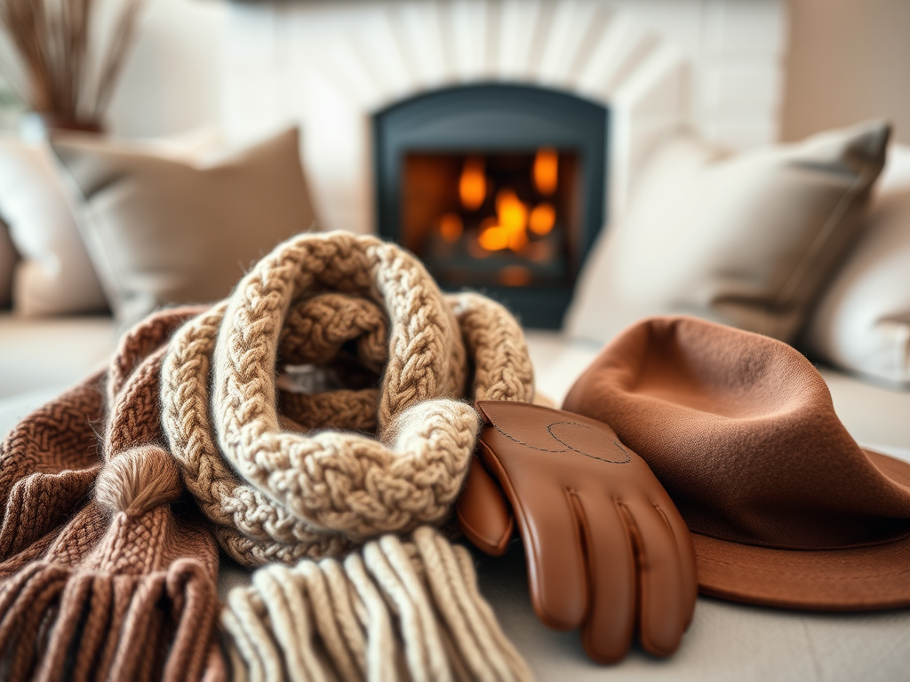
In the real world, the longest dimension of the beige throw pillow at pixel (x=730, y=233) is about 495 mm.
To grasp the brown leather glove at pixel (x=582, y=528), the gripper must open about 114 mm.
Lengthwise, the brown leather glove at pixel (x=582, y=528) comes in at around 224 mm.
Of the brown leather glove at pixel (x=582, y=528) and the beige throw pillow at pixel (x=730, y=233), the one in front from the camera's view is the brown leather glove.
